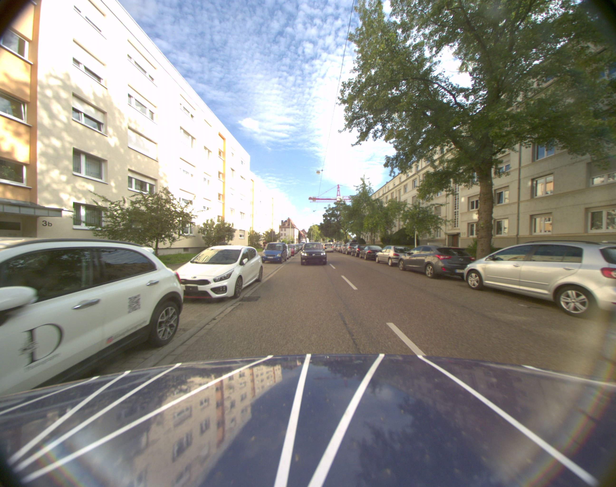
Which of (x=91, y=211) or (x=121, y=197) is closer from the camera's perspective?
(x=91, y=211)

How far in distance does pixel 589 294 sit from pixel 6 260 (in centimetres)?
839

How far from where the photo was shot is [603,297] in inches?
156

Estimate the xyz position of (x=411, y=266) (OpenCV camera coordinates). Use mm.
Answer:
(5185, 1022, 10920)

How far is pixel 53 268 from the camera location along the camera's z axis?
6.68 feet

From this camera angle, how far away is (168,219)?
1285 centimetres

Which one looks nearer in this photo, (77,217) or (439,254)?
(439,254)

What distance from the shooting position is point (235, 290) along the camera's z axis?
6021mm

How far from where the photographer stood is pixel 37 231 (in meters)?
9.67

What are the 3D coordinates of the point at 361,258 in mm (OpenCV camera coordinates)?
(5300, 1265, 21855)

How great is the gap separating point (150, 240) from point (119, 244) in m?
2.85

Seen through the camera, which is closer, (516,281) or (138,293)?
(138,293)

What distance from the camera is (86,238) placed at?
11.6 m

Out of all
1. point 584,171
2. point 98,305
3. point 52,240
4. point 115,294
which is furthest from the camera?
point 584,171

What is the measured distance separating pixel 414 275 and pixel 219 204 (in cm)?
2374

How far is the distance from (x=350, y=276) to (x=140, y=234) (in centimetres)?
1177

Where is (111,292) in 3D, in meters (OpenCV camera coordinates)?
(-2.27, 0.53, 2.48)

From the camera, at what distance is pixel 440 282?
888 cm

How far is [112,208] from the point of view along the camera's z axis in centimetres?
1301

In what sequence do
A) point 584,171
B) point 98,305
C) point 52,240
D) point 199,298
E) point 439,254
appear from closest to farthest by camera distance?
point 98,305 → point 199,298 → point 439,254 → point 52,240 → point 584,171

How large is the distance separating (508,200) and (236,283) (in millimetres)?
29126

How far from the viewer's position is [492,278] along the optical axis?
6335mm

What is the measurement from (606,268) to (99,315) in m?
7.97
